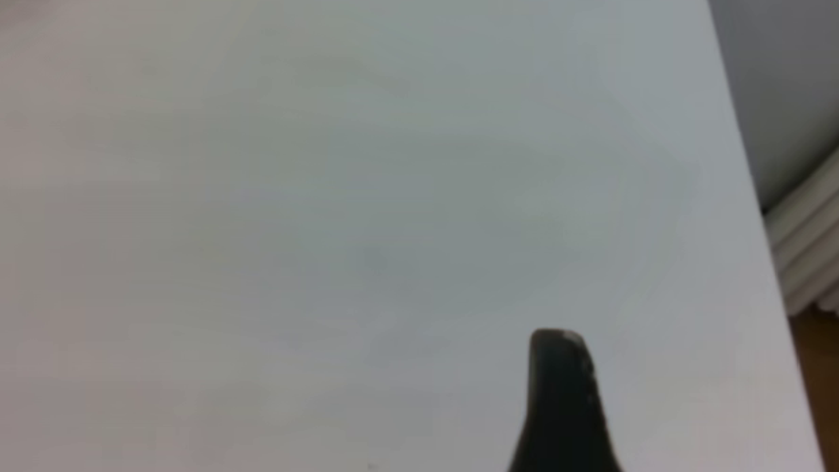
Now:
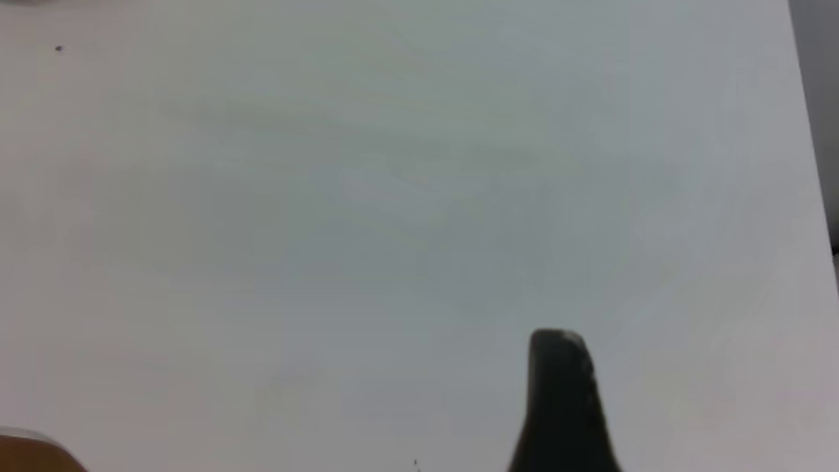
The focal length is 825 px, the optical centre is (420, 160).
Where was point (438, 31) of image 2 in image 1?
[359, 30]
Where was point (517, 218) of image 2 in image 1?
[452, 212]
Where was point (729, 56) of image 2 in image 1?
[648, 36]
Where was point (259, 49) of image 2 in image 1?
[175, 61]
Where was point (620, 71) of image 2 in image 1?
[544, 58]
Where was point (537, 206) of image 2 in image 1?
[471, 199]
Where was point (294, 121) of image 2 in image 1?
[218, 132]
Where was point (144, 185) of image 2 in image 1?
[64, 211]
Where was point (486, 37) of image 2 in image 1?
[408, 33]
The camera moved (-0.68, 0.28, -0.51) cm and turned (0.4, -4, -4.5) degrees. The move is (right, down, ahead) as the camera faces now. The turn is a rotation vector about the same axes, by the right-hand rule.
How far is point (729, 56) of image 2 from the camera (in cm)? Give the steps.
Same point in image 1: (648, 36)
Lens distortion: small
Without the rotation = (648, 36) rotated by (-0.4, 4, 4.5) degrees = (720, 60)
Disparity in x = 720 − 729 = -9 px, too small to triangulate
Depth by eye ≈ 56.1 cm
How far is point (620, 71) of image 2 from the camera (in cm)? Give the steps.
Same point in image 1: (544, 58)
Lens distortion: small
Without the rotation = (544, 58) rotated by (-0.4, 4, 4.5) degrees = (611, 75)
Disparity in x = 611 − 620 = -9 px, too small to triangulate
Depth by eye ≈ 54.6 cm
